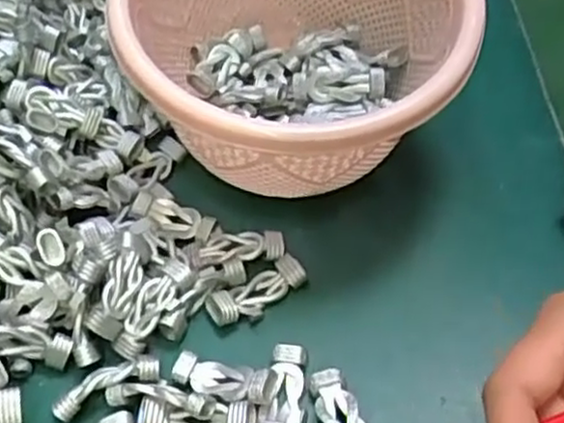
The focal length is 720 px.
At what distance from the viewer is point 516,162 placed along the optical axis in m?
0.351

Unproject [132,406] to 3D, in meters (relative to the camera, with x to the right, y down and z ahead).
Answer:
(-0.059, 0.076, 0.280)

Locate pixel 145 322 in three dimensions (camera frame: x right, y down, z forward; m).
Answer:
(-0.057, 0.046, 0.296)

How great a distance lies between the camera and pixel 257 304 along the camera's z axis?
30.8 centimetres

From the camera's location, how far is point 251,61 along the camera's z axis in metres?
0.368

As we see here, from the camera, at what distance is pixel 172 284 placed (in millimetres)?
299

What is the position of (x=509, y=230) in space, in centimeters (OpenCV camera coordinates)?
(10.2, 0.9, 33.3)

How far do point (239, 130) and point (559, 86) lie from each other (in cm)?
127.9

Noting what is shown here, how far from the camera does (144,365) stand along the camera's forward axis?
0.934ft

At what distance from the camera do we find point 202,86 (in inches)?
13.67

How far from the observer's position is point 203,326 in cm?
30.7

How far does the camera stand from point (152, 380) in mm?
286

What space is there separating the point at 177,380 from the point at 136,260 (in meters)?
0.053

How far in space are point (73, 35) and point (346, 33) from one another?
0.150 meters

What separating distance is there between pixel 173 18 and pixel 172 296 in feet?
0.440

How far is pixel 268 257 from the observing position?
320 mm
